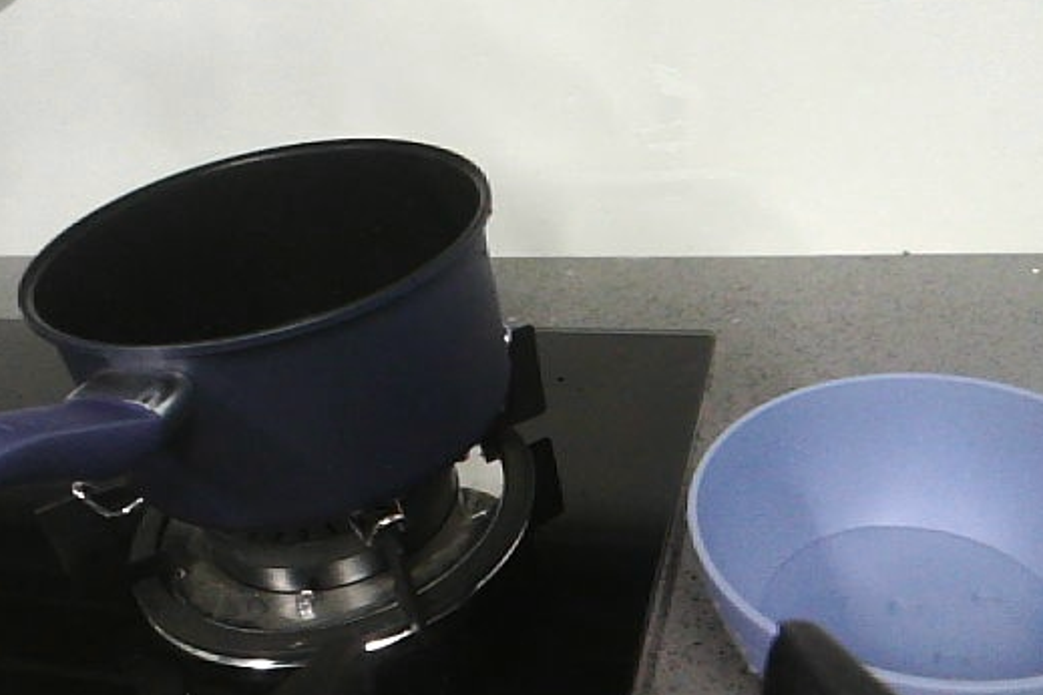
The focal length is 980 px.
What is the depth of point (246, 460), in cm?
32.8
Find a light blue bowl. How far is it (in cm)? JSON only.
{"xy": [981, 537], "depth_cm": 36.8}
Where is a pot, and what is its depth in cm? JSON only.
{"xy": [195, 310], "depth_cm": 41.5}
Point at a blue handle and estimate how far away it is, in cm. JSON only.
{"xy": [93, 436], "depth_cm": 27.9}
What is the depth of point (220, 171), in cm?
42.2
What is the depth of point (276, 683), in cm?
37.3
